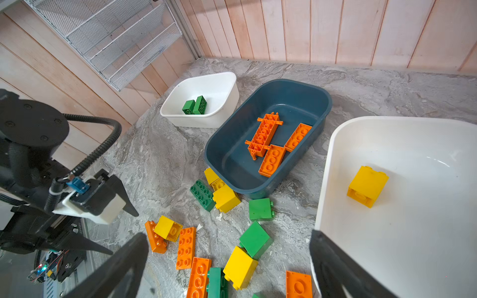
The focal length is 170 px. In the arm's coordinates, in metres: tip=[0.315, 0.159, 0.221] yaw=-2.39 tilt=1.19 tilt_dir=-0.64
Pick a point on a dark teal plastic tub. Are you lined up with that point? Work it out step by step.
Dark teal plastic tub: at (300, 101)
Where the gripper would land if lowered vertically: (281, 270)
Offset right in the image ≈ 0.105 m
Offset up in the image ≈ 0.281 m
Image right, in the arm's axes = (cos(yaw), sin(yaw)) = (cos(-2.39), sin(-2.39)) = (-0.731, -0.683)
Image up, in the arm's axes = (-sin(yaw), cos(yaw)) = (0.683, -0.731)
Move = offset right * image right + offset up * image up = 0.105 * (-0.731, -0.683) + 0.281 * (0.683, -0.731) = (0.115, -0.277) m
New position = tip + move = (0.315, 0.159) + (0.115, -0.277) = (0.430, -0.118) m
Distance to move = sqrt(0.115^2 + (-0.277)^2) = 0.300 m
Lined up (within 0.02 m)? 0.300 >= 0.02, so no
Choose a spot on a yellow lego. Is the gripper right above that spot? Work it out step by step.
Yellow lego: at (368, 183)
Where the gripper would land if lowered vertically: (281, 270)
Offset right in the image ≈ 0.141 m
Offset up in the image ≈ 0.085 m
Image right, in the arm's axes = (cos(yaw), sin(yaw)) = (cos(-2.39), sin(-2.39)) = (-0.731, -0.683)
Image up, in the arm's axes = (-sin(yaw), cos(yaw)) = (0.683, -0.731)
Move = offset right * image right + offset up * image up = 0.141 * (-0.731, -0.683) + 0.085 * (0.683, -0.731) = (-0.045, -0.158) m
New position = tip + move = (0.315, 0.159) + (-0.045, -0.158) = (0.270, 0.001) m
Distance to move = sqrt((-0.045)^2 + (-0.158)^2) = 0.164 m
Lined up (within 0.02 m)? 0.164 >= 0.02, so no
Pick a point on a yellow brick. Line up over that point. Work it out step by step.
Yellow brick: at (168, 229)
Where the gripper would land if lowered vertically: (281, 270)
Offset right in the image ≈ -0.196 m
Offset up in the image ≈ 0.067 m
Image right, in the arm's axes = (cos(yaw), sin(yaw)) = (cos(-2.39), sin(-2.39)) = (-0.731, -0.683)
Image up, in the arm's axes = (-sin(yaw), cos(yaw)) = (0.683, -0.731)
Move = offset right * image right + offset up * image up = -0.196 * (-0.731, -0.683) + 0.067 * (0.683, -0.731) = (0.189, 0.085) m
New position = tip + move = (0.315, 0.159) + (0.189, 0.085) = (0.504, 0.244) m
Distance to move = sqrt(0.189^2 + 0.085^2) = 0.207 m
Already lined up (within 0.02 m)? 0.207 >= 0.02, so no
